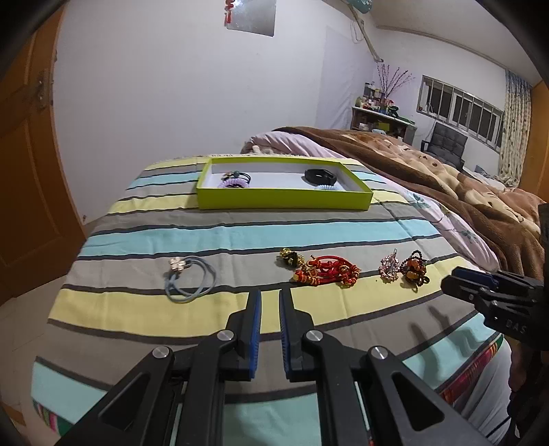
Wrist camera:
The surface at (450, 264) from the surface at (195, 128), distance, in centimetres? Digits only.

141.8

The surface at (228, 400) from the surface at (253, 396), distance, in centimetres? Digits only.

1.8

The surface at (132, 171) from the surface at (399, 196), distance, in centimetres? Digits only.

133.8

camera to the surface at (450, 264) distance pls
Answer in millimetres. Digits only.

240

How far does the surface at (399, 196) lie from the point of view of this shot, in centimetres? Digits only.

40.1

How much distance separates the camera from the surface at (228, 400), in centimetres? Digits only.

11.4

